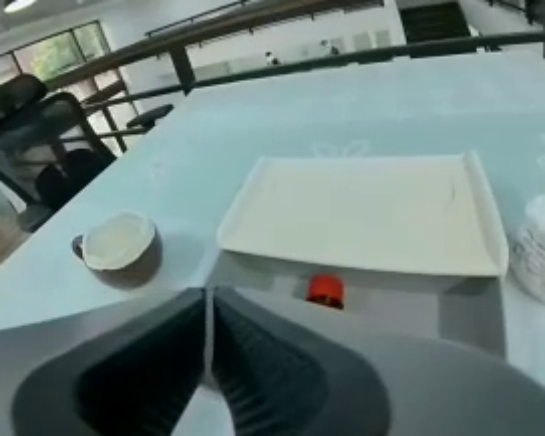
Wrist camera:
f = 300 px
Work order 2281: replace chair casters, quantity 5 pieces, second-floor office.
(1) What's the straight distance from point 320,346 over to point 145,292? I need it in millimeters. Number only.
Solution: 334
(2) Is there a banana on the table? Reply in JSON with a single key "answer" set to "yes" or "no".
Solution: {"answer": "no"}
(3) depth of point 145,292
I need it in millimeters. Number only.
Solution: 366
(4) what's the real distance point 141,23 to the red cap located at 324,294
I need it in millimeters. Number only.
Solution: 7621
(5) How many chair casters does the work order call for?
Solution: 5 pieces
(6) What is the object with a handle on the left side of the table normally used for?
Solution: It is a cup, normally used for holding drinks.
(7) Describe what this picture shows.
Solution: A gripper is held over a pale table with a cup, an open white box and a small red object on it, with an office chair and railings in the background.
